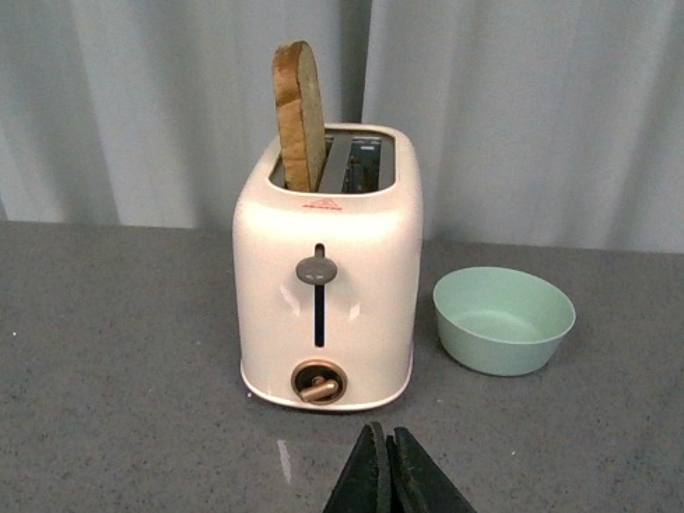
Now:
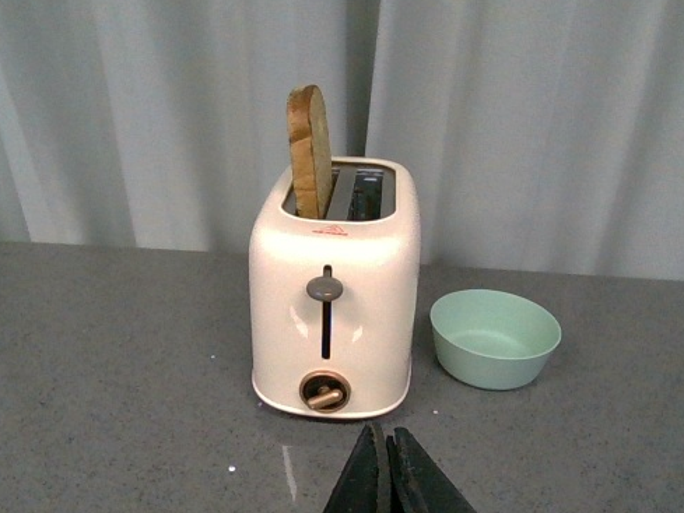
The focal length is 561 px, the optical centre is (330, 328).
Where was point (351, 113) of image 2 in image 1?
[346, 77]
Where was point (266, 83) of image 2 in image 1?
[253, 43]
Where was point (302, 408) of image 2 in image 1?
[295, 400]
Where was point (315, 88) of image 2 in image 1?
[304, 45]
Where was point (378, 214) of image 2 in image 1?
[376, 186]
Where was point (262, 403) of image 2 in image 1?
[251, 394]
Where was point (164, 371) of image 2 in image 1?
[146, 359]
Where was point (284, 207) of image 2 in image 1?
[272, 180]
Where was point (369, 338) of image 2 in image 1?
[367, 324]
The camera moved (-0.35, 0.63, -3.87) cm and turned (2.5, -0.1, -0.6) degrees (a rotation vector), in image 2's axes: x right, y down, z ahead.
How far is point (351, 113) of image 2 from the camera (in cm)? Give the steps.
Match in image 1: (346, 77)
Lens distortion: small
With the camera's turn undone = (346, 77) rotated by (-2.5, 0.1, 0.6) degrees = (349, 106)
Shift in y = 106 − 113 = -7 px, too small to triangulate
Estimated depth ≈ 62.7 cm
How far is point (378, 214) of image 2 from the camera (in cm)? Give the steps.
Match in image 1: (376, 186)
Lens distortion: small
With the camera's turn undone = (376, 186) rotated by (-2.5, 0.1, 0.6) degrees = (378, 212)
Shift in y = 212 − 214 = -2 px, too small to triangulate
Estimated depth ≈ 44.5 cm
